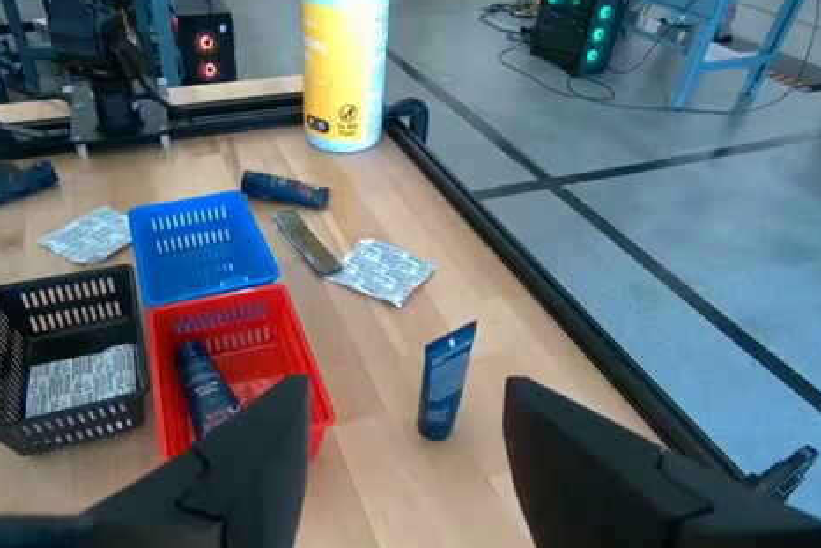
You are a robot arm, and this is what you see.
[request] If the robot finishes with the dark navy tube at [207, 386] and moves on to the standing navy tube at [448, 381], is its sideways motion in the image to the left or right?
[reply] Right
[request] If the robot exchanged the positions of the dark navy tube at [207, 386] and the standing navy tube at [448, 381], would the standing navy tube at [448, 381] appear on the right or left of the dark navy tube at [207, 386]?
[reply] Left
